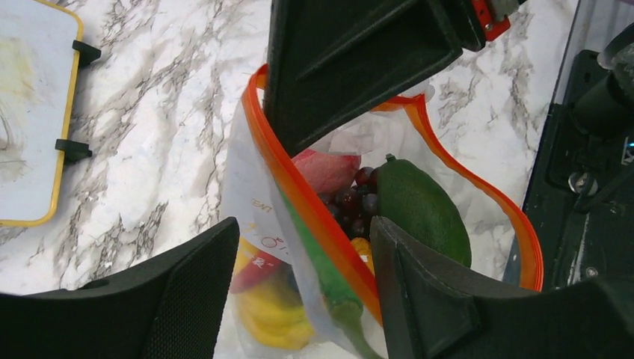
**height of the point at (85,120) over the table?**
0.000 meters

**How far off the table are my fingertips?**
0.212 meters

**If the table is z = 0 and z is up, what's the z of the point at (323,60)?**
0.267 meters

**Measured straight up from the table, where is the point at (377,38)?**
0.270 meters

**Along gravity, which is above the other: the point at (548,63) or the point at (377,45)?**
The point at (377,45)

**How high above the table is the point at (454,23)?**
0.279 meters

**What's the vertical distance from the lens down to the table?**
0.358 meters

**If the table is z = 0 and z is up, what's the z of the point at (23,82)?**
0.057 meters

